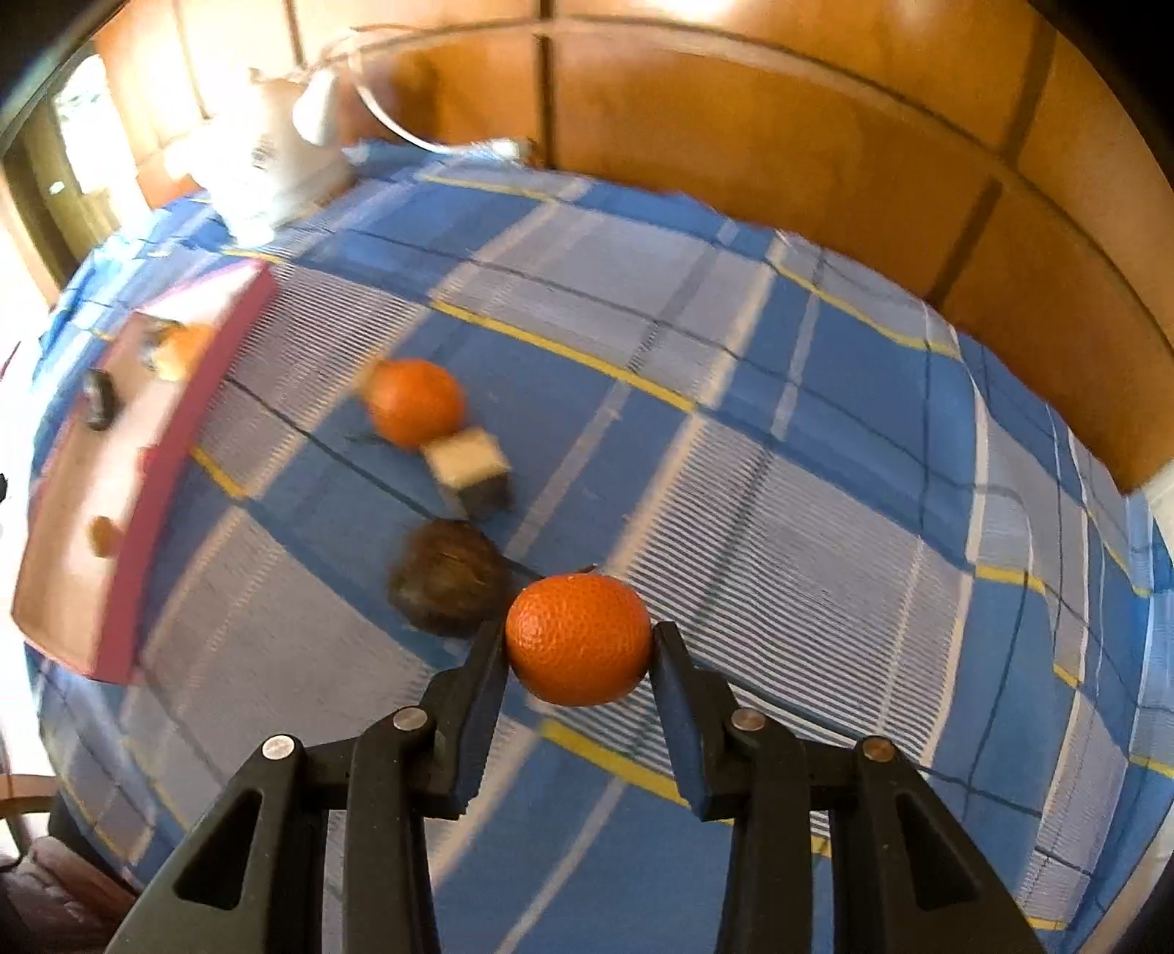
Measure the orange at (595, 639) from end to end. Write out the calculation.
Real size ≈ 3.5 cm
Opposite edges: (505, 639), (651, 639)
Apparent size = 651 − 505 = 146 px
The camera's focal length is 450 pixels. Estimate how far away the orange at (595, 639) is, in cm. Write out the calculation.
Depth = focal length × real size ÷ apparent size = 450 × 3.5 ÷ 146 = 10.8 cm
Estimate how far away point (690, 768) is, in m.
0.071
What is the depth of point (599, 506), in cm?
18.9
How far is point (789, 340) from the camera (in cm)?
23.5
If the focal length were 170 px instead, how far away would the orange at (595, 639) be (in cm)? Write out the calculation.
Depth = focal length × real size ÷ apparent size = 170 × 3.5 ÷ 146 = 4.1 cm
